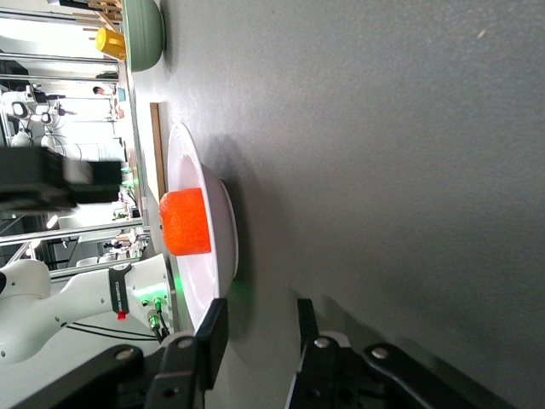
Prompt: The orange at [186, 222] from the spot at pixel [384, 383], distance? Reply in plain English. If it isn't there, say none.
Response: Going straight from the orange at [186, 222] to the spot at pixel [384, 383] covers 0.229 m.

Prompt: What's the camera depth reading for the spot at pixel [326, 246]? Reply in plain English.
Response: Seen from the camera, the spot at pixel [326, 246] lies at a depth of 0.165 m.

